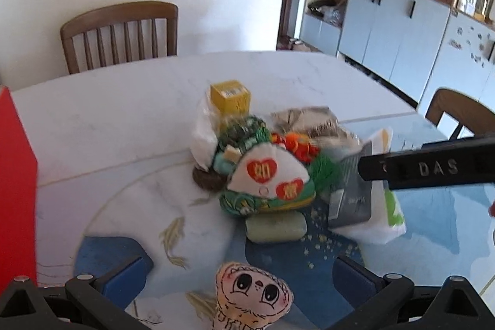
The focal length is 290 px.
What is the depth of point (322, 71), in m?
0.522
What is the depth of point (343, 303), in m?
0.205
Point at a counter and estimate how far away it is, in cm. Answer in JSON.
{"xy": [107, 132], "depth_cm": 33.5}
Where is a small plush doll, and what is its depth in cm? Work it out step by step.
Position in the image: (252, 301)
Opposite edges: (215, 299), (291, 306)
Size in the image = sqrt((291 - 215)^2 + (306 - 299)^2) = 76 px
Physical size: about 4.9 cm
Depth = focal length * physical size / size in the image = 290 * 4.9 / 76 = 18.7 cm
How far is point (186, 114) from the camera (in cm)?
37.2
